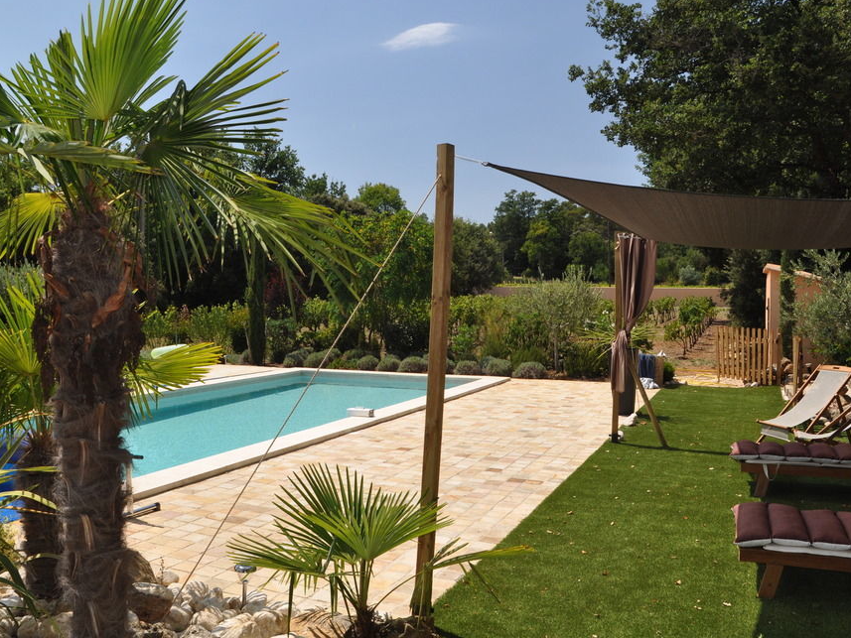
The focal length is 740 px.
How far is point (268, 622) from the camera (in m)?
3.463
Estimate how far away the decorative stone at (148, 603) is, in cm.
360.2
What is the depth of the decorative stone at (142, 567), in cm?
393.8
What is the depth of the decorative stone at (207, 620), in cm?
357.6
